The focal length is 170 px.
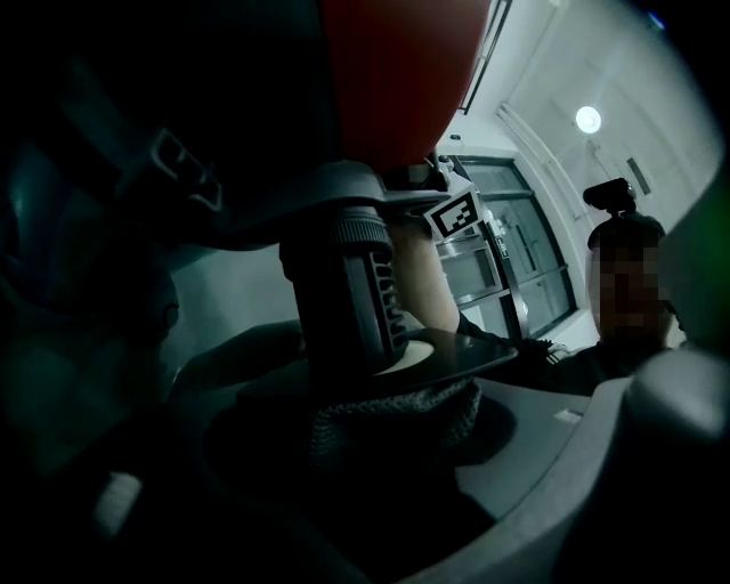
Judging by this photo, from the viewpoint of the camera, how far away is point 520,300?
6.512 feet

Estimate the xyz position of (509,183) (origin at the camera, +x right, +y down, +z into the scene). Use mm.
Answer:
(3030, -2184, 2622)

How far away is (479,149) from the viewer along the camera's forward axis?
2.380 metres

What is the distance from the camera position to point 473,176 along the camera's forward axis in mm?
2584

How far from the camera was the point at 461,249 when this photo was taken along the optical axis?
7.203 feet

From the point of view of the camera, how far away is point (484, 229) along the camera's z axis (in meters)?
2.242

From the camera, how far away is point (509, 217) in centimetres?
247.6

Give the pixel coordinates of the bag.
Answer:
[405,416]

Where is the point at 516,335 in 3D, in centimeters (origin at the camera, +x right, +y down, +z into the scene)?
(220.6, 70.7, 197.1)

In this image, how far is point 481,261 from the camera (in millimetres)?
2165

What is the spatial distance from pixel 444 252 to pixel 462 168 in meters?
1.749

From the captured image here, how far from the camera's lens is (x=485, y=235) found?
2.228 metres

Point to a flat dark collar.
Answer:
(473, 364)
